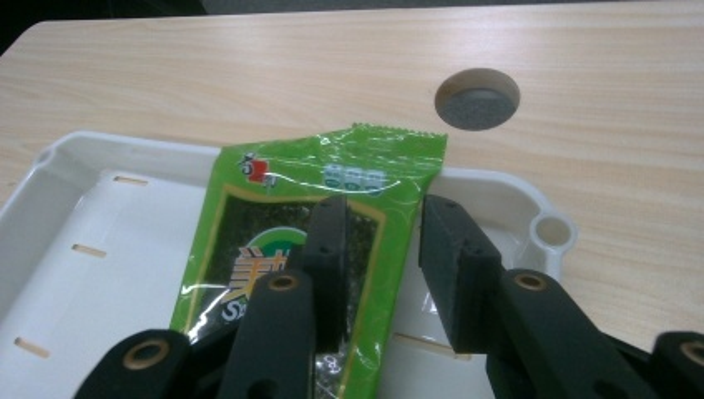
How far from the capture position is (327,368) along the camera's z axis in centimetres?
15.1

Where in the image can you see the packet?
(291, 250)

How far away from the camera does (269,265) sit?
6.86 inches

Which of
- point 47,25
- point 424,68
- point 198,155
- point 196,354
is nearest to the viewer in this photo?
point 196,354

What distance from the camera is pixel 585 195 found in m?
0.192

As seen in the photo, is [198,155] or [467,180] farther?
[198,155]

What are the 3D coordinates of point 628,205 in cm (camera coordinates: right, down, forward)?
(14.3, 0.3, 18.4)

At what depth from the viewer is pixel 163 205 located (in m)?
0.250

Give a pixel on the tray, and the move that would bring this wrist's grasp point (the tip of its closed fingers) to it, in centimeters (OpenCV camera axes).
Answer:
(67, 250), offset (-20.6, 2.9, 13.6)

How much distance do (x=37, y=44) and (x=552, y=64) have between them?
0.535 m

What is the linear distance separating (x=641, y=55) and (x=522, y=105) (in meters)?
0.081

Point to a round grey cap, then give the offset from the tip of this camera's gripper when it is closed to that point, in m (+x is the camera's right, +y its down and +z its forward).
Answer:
[477, 98], offset (0.077, -0.075, 0.132)

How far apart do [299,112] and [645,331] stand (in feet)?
0.771

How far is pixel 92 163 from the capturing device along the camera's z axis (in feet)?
0.869

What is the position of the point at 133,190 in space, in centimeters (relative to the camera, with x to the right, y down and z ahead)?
(-15.9, -0.7, 26.3)

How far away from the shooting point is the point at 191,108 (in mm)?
299

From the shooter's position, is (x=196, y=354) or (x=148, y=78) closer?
(x=196, y=354)

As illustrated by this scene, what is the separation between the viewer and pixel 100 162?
26.5 cm

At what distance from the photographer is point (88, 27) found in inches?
16.10

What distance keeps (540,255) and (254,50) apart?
0.282m
